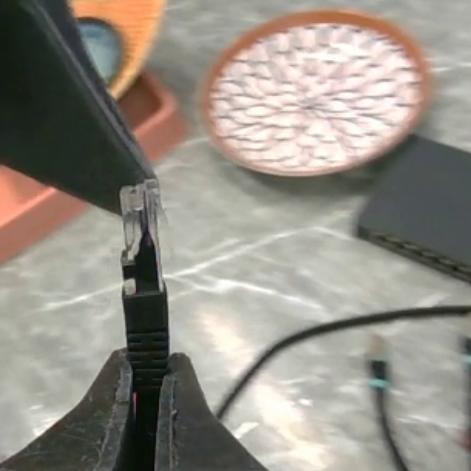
Is a finger opening of 10 cm too small for the round patterned dish at (317, 93)?
A: No
B: Yes
B
To get the round patterned dish at (317, 93) to the horizontal middle of the wrist-camera image, which way does it need to be moved sideways?
A: right
B: left
B
